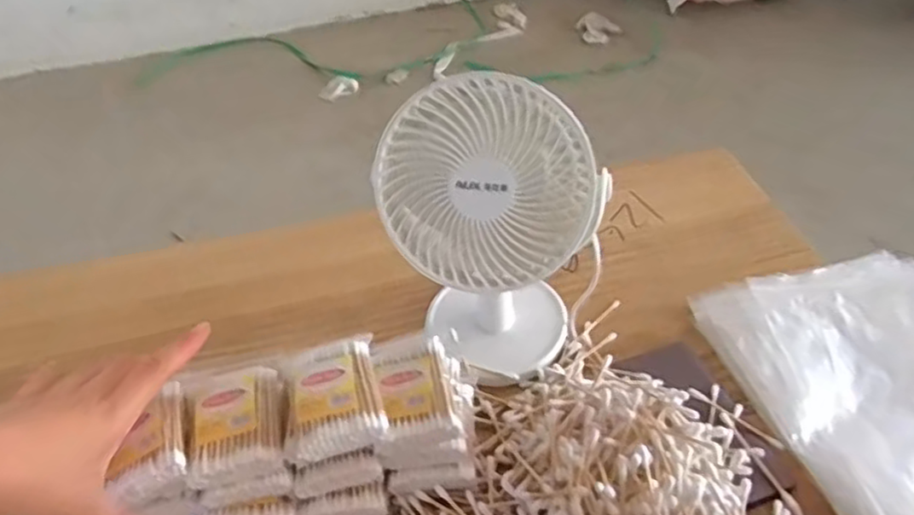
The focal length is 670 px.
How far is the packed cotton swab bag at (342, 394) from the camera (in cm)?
43.1
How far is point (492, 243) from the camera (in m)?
0.428
